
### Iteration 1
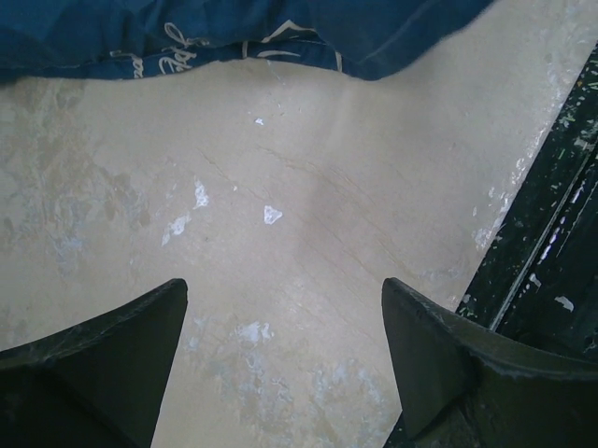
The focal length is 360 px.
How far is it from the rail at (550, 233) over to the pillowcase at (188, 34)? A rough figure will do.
Straight-line distance, the rail at (550, 233) to the pillowcase at (188, 34): 33 cm.

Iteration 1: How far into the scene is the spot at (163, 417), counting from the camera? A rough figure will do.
The distance between the lens and the spot at (163, 417) is 35 cm.

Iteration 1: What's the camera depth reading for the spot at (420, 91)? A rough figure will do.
The photo places the spot at (420, 91) at a depth of 31 cm.


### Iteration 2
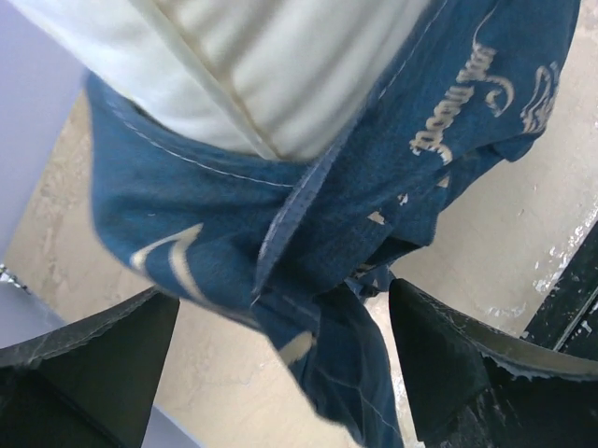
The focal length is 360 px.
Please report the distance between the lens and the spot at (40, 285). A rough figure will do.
From the viewpoint of this photo, the spot at (40, 285) is 58 cm away.

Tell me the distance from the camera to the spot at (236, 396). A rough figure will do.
From the lens, the spot at (236, 396) is about 47 cm away.

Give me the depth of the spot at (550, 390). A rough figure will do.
The distance between the lens and the spot at (550, 390) is 5 cm.

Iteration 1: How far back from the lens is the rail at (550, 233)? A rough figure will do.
The rail at (550, 233) lies at roughly 30 cm from the camera.

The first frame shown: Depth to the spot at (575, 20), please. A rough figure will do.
The camera sees the spot at (575, 20) at a depth of 29 cm.

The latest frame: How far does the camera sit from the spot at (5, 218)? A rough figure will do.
From where the picture was taken, the spot at (5, 218) is about 59 cm away.

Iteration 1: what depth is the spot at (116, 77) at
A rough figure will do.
The range from the camera to the spot at (116, 77) is 35 cm.

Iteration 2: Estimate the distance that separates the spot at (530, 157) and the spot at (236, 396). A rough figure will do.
The 3D distance between the spot at (530, 157) and the spot at (236, 396) comes to 45 cm.

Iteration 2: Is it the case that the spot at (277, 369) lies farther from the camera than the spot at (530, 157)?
Yes.

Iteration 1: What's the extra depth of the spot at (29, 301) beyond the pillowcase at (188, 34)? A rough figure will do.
The spot at (29, 301) is farther from the camera than the pillowcase at (188, 34) by 10 cm.

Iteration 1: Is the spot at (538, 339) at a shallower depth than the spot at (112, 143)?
Yes.

